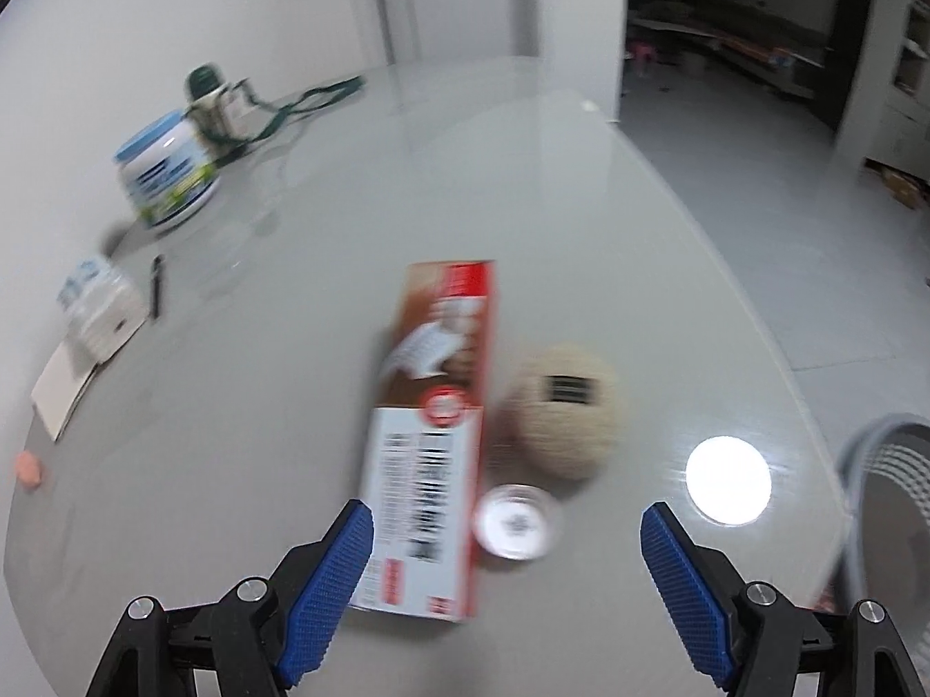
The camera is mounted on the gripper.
Give me the depth of the small white cap.
Answer: 222 mm
Judging by the image, how wide do you think the beige fuzzy ball at (567,405) is?
Answer: 61 mm
